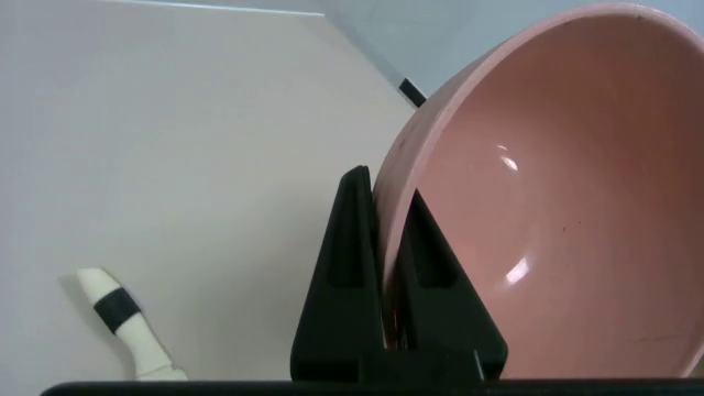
(1) the surface at column 122, row 152 or the surface at column 647, row 201 nearer to camera
a) the surface at column 647, row 201 b) the surface at column 122, row 152
Solution: a) the surface at column 647, row 201
(2) the surface at column 132, row 199 or the surface at column 66, row 316 nearer to camera
a) the surface at column 132, row 199 b) the surface at column 66, row 316
Solution: b) the surface at column 66, row 316
(3) the surface at column 538, row 105 or the surface at column 444, row 101 nearer to camera
a) the surface at column 444, row 101 b) the surface at column 538, row 105
Solution: a) the surface at column 444, row 101
(4) Give the depth of the surface at column 406, row 256 relative to the camera.
a) 84 mm b) 179 mm
Solution: a) 84 mm
(5) Measure the straight-line distance from the surface at column 132, row 199 to the surface at column 647, row 201.
a) 203 mm b) 393 mm c) 105 mm
Solution: b) 393 mm
